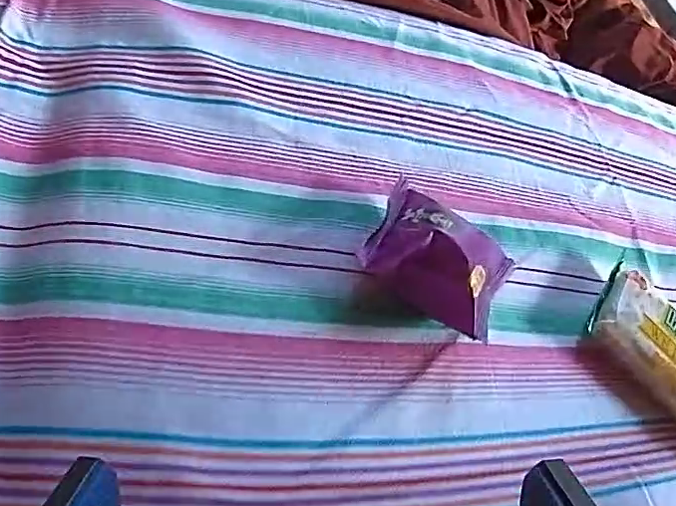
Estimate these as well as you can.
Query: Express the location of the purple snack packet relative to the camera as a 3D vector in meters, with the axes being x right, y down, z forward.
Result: 0.043, -0.011, 0.230
